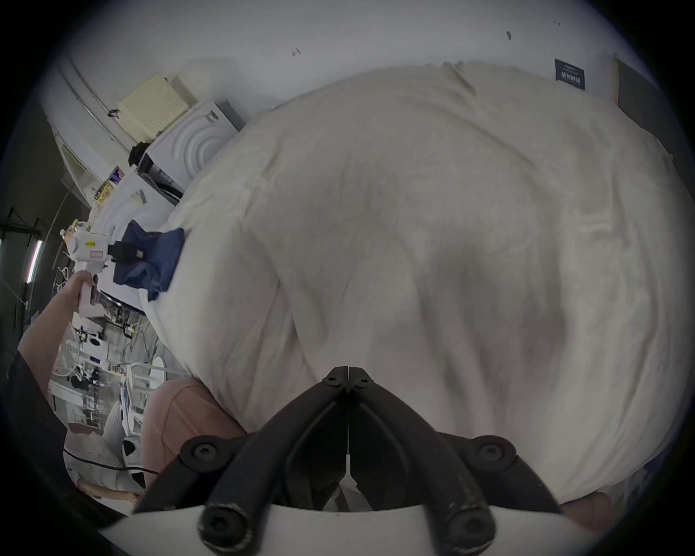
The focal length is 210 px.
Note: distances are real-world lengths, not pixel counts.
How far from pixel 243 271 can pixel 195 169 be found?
1082 millimetres

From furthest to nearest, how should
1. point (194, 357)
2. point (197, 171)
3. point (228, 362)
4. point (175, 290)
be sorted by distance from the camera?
point (197, 171)
point (175, 290)
point (194, 357)
point (228, 362)

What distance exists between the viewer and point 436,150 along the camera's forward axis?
0.695 feet

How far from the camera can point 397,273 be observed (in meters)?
0.171

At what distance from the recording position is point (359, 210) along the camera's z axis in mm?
213

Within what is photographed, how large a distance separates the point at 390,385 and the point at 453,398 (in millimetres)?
49

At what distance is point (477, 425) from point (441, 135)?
32.5 cm

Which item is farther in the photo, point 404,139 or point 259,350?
point 404,139

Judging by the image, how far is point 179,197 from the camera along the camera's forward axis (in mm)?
823

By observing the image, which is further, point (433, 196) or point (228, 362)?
point (228, 362)

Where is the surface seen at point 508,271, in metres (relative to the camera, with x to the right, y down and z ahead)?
(0.129, -0.005, 0.132)

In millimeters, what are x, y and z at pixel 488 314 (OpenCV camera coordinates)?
(105, 26, 128)

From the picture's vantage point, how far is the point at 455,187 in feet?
0.592

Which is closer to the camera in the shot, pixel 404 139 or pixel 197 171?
pixel 404 139

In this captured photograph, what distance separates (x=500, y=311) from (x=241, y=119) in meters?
1.692

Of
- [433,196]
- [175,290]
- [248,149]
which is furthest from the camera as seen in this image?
[248,149]

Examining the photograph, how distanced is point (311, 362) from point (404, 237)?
0.466 feet

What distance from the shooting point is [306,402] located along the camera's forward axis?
0.238 ft

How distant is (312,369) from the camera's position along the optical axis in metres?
0.172

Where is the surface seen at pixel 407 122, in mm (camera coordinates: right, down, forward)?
(98, -252, 261)

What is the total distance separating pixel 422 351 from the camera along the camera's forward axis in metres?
0.140

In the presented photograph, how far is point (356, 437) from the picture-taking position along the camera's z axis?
7.9 centimetres

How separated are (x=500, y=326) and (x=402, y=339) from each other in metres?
0.076
